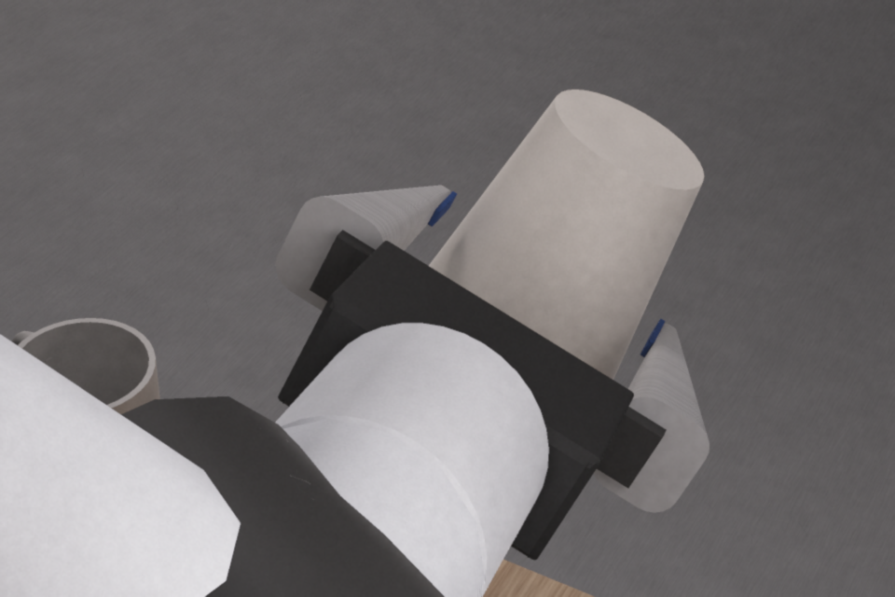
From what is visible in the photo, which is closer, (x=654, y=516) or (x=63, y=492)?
(x=63, y=492)

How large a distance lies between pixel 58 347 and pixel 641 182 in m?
0.344

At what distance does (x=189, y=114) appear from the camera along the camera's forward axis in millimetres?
2761

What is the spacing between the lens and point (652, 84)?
2.859 m

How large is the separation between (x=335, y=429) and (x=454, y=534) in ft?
0.135

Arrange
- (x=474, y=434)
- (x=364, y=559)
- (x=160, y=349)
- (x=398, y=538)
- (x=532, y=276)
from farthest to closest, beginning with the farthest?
(x=160, y=349) > (x=532, y=276) > (x=474, y=434) > (x=398, y=538) > (x=364, y=559)

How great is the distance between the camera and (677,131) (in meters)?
2.751

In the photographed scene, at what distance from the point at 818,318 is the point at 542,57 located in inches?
29.86

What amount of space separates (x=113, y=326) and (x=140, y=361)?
0.069 ft

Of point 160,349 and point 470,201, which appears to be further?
point 470,201

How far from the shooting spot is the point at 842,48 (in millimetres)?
2962

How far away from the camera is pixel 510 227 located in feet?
2.112

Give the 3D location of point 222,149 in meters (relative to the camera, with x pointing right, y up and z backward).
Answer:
(-0.344, 0.227, -2.686)

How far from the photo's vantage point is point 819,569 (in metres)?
2.038

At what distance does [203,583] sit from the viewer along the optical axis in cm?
37.0

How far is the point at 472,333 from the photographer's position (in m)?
0.546

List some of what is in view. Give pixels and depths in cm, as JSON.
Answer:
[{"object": "cup", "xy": [578, 225], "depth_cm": 63.1}]

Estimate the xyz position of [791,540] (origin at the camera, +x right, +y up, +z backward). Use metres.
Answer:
(0.406, -0.286, -2.073)
